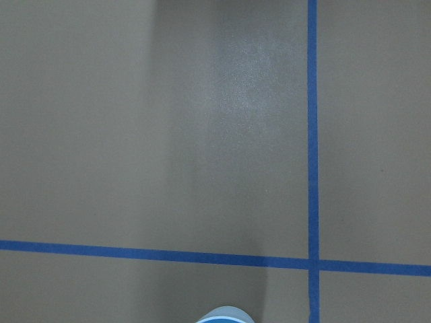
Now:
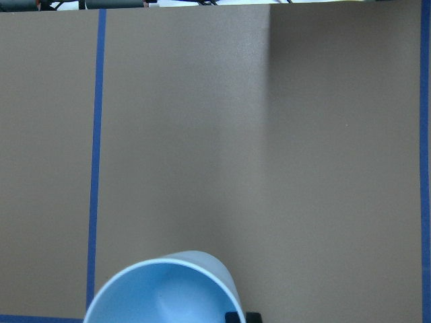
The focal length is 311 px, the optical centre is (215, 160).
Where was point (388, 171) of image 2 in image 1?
[274, 79]
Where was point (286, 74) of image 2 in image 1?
out of view
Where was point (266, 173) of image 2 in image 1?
[146, 81]
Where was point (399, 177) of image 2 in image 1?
[285, 85]
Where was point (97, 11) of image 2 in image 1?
out of view
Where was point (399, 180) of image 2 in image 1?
[285, 88]
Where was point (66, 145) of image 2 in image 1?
out of view
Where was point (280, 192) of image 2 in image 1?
[159, 100]
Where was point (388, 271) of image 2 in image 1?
[271, 185]
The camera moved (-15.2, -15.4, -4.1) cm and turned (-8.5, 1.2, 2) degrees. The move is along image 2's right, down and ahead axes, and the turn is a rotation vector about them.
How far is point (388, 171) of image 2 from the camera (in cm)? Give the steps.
In image 1: (274, 79)
Lens distortion: small
Without the rotation = (274, 79) rotated by (8.5, -1.2, -2) degrees = (266, 26)
Disparity in y = 26 − 171 = -145 px
Pixels from centre = 26 − 160 = -134 px
Depth = (focal length × move down − pixels from centre × move ahead) ÷ disparity = (311 × (-15.4) − (-134) × (-4.1)) ÷ (-145) = (-4789.4 − 549.4) ÷ (-145) = -5338.8 ÷ (-145) = 36.8 cm
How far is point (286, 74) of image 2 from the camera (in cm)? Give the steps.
In image 1: out of view, so can't triangulate
Depth ≈ 38.0 cm
